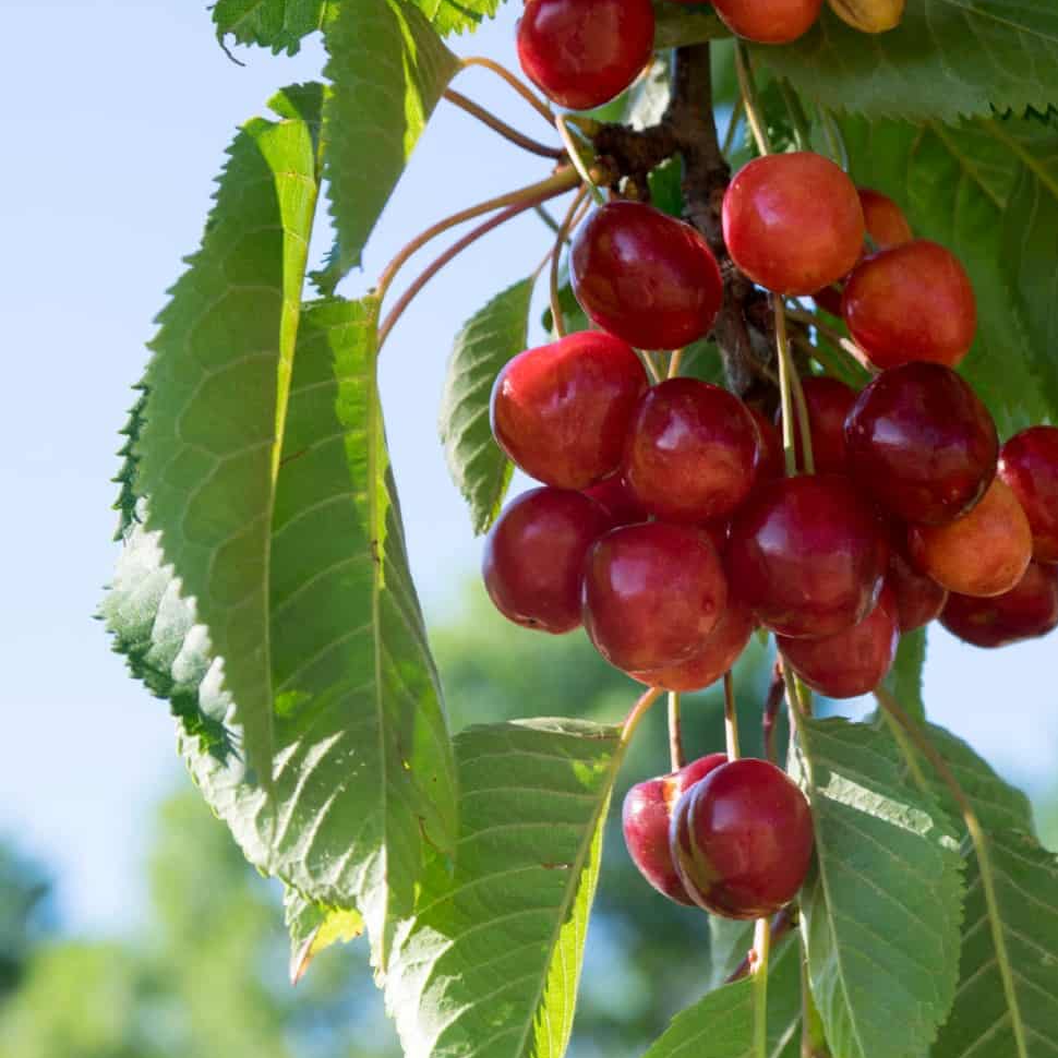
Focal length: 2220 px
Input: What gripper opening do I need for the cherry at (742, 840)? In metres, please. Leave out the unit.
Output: 0.021
